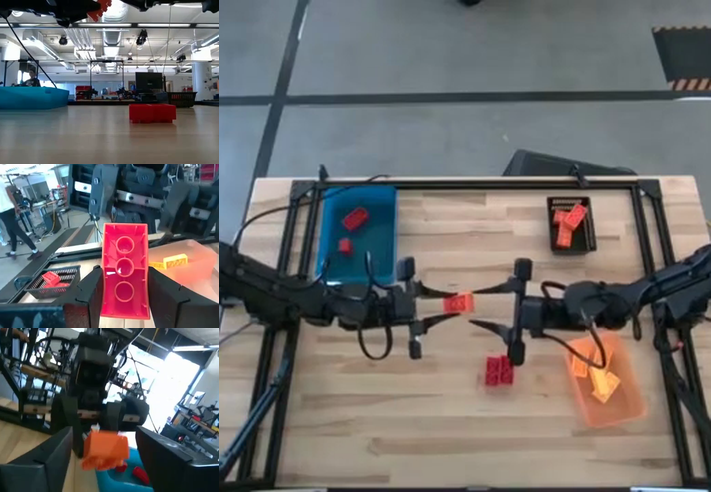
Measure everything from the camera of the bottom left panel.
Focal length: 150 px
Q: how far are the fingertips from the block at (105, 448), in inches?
0.5in.
